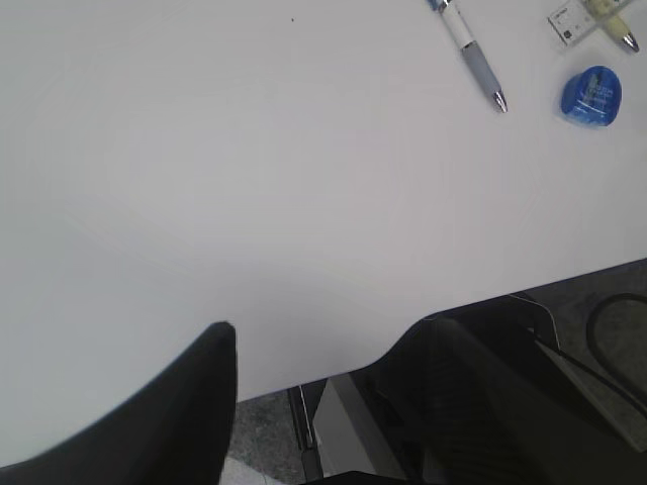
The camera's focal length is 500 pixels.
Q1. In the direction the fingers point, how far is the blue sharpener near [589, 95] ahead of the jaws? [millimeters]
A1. 270 millimeters

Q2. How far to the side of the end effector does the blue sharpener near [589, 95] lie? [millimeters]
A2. 186 millimeters to the right

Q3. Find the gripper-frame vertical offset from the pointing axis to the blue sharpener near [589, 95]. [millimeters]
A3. 31 millimeters up

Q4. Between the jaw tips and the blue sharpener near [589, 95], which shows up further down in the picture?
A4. the jaw tips

